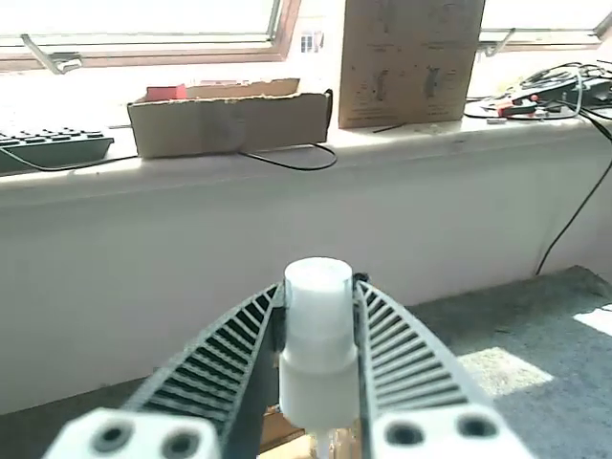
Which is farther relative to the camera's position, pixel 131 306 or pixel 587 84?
pixel 587 84

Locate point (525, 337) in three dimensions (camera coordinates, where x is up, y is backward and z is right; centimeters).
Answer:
(-14.3, -57.3, 29.0)

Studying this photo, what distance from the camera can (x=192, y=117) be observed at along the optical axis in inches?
15.32

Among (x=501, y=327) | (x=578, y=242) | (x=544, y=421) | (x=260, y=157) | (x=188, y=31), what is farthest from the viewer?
(x=188, y=31)

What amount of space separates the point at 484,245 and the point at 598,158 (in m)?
0.224

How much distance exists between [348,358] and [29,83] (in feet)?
2.595

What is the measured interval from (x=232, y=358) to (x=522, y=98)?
2.065 feet

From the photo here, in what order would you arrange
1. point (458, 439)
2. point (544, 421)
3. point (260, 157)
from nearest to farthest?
point (458, 439) → point (260, 157) → point (544, 421)

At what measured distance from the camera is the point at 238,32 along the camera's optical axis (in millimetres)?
808

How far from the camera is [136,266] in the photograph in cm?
46.1

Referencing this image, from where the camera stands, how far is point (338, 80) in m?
0.508

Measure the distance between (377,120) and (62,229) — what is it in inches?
14.57

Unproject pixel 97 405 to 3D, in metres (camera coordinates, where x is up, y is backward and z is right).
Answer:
(-0.196, -0.481, -0.231)

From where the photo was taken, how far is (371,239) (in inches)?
22.18

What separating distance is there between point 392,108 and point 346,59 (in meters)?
0.085

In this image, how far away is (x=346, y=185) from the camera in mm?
518

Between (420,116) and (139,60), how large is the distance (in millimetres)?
510

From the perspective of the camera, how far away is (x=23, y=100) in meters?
0.713

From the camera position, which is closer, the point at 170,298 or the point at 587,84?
the point at 170,298

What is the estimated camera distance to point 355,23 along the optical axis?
0.478m

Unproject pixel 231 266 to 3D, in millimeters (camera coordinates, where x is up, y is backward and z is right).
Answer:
(-44, -503, -86)

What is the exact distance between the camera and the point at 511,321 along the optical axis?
1.982 feet

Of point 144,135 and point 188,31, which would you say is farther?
point 188,31
